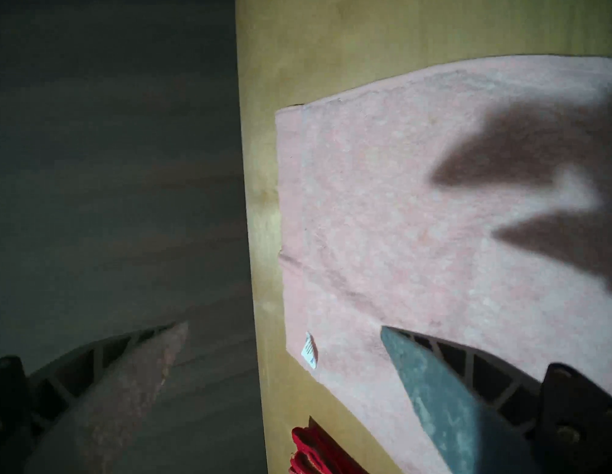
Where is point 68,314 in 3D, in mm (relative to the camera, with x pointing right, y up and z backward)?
(-748, -243, -805)

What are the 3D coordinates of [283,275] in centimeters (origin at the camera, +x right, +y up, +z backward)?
(-2.9, -5.2, -39.7)

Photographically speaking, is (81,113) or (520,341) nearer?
(520,341)

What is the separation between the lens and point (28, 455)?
0.124 feet

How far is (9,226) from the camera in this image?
649 mm

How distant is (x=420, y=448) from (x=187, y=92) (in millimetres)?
960

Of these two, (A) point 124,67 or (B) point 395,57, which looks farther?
(A) point 124,67

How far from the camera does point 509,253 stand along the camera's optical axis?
0.160 meters

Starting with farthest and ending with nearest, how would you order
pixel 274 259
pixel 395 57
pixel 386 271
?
1. pixel 274 259
2. pixel 386 271
3. pixel 395 57

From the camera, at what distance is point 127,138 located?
0.769 metres

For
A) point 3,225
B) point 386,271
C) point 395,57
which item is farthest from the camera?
point 3,225

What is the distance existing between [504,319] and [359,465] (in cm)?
29.1

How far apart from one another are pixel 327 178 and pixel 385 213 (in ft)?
0.243

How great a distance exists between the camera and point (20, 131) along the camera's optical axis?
60.4cm

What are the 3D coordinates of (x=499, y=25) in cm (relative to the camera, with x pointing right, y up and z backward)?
(10.7, 11.5, -13.9)

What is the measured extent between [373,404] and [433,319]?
0.134 metres

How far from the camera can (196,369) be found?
112.0cm

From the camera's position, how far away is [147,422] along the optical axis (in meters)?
1.059

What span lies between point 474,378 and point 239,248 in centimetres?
104.8

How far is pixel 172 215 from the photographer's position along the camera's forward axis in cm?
90.9

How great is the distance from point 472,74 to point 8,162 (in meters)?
0.985

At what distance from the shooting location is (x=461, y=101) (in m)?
0.169

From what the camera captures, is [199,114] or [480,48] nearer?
[480,48]
